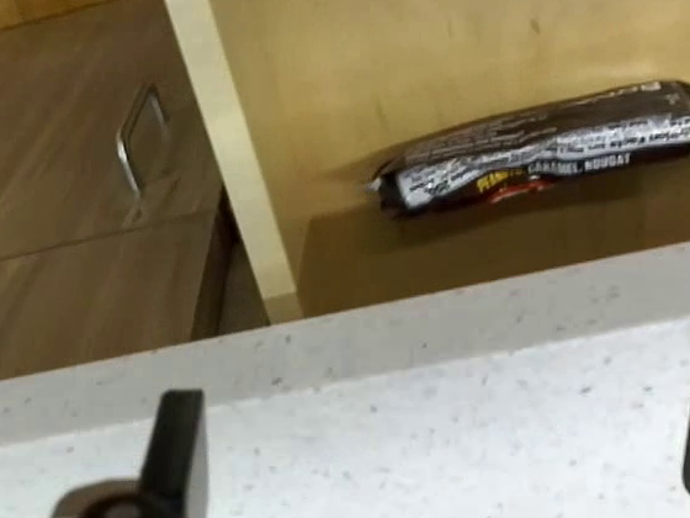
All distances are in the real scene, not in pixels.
The segment joining the spot at pixel x=439, y=427 and the spot at pixel x=447, y=498 has a length of three centimetres.
Measured from the camera, the spot at pixel x=447, y=498 is twenty-seven centimetres away.
Of the spot at pixel x=200, y=246 and the spot at pixel x=345, y=320, the one nearer the lens is the spot at pixel x=345, y=320.
The camera sees the spot at pixel x=312, y=56 at a depth of thirty-six centimetres.
The z-distance from the camera to the spot at pixel x=439, y=427 is twenty-six centimetres.
The estimated depth of the spot at pixel x=265, y=497 from the camera is twenty-seven centimetres.
In this image, the depth of the spot at pixel x=516, y=221 is roughly thirty-six centimetres.
